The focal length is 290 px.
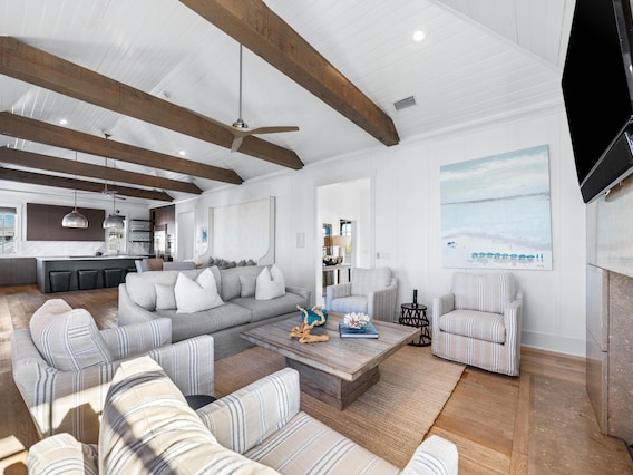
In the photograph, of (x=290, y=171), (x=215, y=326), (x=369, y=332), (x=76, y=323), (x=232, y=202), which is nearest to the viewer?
(x=76, y=323)

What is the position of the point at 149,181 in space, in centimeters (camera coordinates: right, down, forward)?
(-430, -145, 753)

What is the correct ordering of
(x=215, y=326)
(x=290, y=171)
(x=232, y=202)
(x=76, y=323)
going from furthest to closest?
(x=232, y=202), (x=290, y=171), (x=215, y=326), (x=76, y=323)

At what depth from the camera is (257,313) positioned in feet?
11.4

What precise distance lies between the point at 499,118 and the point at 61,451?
4.60 meters

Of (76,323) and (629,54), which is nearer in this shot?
(629,54)

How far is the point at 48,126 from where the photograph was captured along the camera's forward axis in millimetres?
4471

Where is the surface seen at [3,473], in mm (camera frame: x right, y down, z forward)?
(-1676, 1264, 1554)

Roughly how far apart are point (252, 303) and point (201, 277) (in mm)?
704

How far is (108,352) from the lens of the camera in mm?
1591

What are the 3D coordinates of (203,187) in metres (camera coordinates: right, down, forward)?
(-3.28, -1.43, 8.49)

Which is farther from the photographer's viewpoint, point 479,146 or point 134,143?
point 134,143

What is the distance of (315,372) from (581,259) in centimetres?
310

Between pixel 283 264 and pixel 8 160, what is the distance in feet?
18.2

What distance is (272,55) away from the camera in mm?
2561

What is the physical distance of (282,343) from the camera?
2354 millimetres

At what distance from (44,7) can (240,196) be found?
204 inches

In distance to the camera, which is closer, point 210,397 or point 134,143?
point 210,397

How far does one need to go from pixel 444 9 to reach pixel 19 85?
468 centimetres

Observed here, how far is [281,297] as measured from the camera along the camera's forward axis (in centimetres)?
402

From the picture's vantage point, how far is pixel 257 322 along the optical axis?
3462mm

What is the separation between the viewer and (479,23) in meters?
2.59

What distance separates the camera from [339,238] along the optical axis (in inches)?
300
